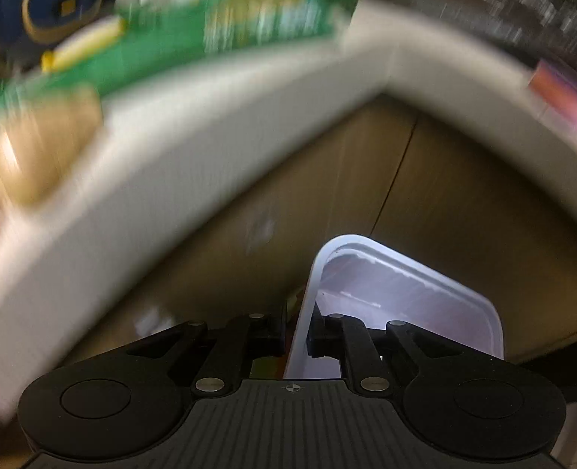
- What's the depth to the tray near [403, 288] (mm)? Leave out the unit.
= 181
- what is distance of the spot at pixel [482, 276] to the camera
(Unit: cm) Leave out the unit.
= 30.6
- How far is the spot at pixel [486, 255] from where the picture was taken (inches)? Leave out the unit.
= 11.2
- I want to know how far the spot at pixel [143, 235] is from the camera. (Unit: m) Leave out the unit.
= 0.121
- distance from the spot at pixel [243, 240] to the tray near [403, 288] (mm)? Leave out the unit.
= 131
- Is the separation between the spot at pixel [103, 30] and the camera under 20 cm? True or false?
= True.
